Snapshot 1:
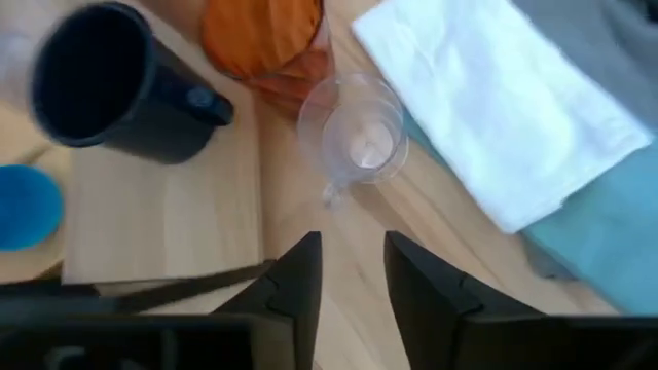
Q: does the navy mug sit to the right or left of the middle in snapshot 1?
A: Left.
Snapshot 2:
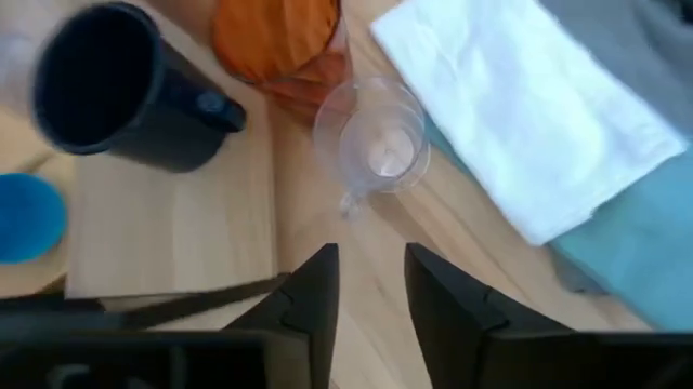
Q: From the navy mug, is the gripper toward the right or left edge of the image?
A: Right.
